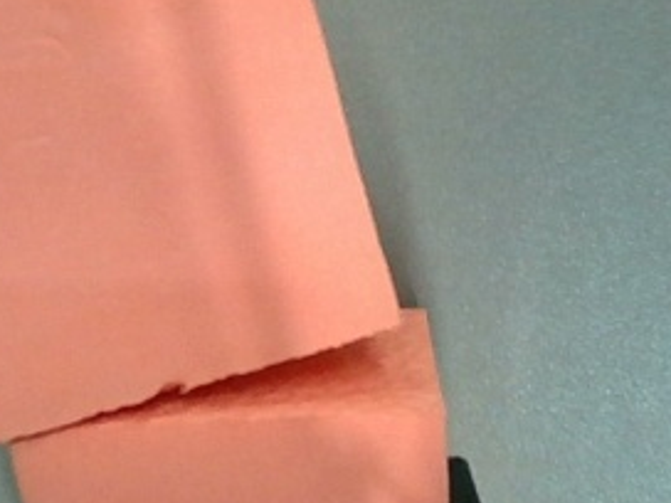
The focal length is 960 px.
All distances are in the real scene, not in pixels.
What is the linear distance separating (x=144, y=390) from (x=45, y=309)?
1.6cm

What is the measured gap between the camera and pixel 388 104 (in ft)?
0.587

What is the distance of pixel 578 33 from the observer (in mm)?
177

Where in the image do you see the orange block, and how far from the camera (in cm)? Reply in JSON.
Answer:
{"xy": [136, 171], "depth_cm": 12.1}

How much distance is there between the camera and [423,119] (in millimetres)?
179

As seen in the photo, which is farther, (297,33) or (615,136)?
(615,136)

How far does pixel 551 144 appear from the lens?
18.0 centimetres

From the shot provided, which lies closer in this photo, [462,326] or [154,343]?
[154,343]

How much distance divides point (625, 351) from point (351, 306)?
8.2cm

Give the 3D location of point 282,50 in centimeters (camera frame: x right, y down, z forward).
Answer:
(-0.7, -2.6, 11.9)

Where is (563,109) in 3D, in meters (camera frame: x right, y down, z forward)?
(0.043, -0.027, 0.179)

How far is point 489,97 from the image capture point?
0.587 feet

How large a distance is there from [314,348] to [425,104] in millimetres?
70

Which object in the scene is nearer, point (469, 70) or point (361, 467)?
point (361, 467)

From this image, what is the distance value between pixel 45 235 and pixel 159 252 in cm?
1.5

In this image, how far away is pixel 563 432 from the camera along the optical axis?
0.188 meters

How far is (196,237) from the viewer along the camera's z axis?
4.82 inches

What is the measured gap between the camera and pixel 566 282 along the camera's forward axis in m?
0.184
